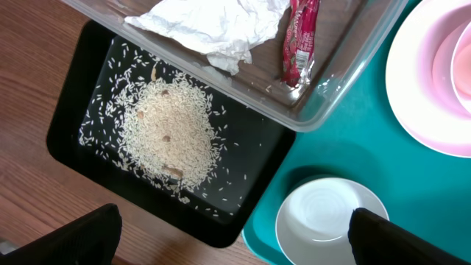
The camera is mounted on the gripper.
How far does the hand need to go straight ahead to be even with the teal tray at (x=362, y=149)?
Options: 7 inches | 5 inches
7 inches
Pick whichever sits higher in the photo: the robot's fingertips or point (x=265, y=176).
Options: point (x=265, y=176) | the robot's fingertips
point (x=265, y=176)
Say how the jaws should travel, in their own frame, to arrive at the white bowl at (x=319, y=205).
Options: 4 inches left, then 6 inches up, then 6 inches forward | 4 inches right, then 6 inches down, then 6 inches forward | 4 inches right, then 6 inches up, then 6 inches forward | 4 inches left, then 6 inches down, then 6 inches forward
4 inches right, then 6 inches down, then 6 inches forward
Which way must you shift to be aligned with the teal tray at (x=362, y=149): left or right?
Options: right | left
right
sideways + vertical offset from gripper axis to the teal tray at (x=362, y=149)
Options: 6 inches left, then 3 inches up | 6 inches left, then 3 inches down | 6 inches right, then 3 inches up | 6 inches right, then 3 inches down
6 inches right, then 3 inches down
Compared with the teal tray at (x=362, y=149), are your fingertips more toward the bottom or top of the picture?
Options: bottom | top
bottom
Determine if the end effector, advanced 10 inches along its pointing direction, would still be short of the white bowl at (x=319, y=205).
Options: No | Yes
No
